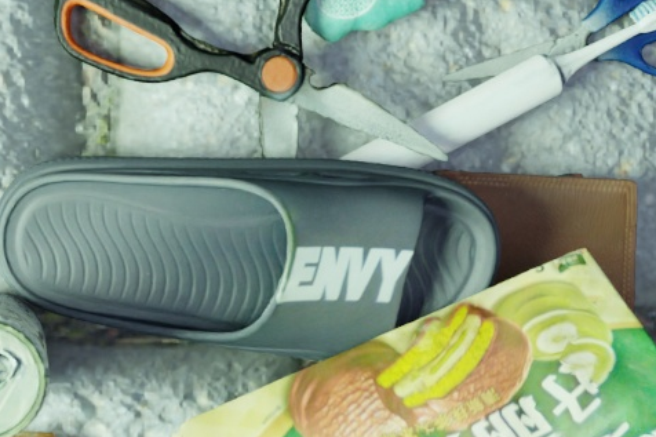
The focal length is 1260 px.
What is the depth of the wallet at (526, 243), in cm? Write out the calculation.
Edge pixels: (441, 175), (632, 181)
True span ≈ 11.0 cm
Apparent span = sqrt((632 - 441)^2 + (181 - 175)^2) = 191 px
Distance = focal length * true span / apparent span = 1260 * 11.0 / 191 = 72.6 cm
